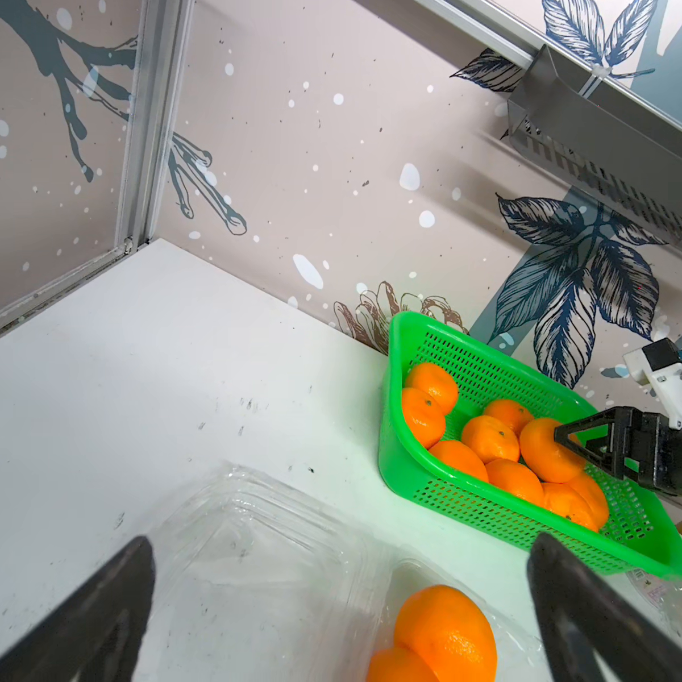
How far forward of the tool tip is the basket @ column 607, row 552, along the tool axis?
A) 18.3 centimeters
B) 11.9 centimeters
A
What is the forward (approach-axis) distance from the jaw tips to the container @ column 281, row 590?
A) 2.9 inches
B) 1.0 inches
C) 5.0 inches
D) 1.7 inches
C
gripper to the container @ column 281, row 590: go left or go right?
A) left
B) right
A
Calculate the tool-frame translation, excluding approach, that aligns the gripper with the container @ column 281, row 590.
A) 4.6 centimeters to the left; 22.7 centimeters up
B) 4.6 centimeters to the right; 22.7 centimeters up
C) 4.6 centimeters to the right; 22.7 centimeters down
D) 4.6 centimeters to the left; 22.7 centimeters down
D
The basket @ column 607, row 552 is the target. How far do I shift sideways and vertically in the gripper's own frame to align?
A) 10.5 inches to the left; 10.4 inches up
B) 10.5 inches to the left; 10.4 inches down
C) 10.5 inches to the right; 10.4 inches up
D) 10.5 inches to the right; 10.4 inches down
D
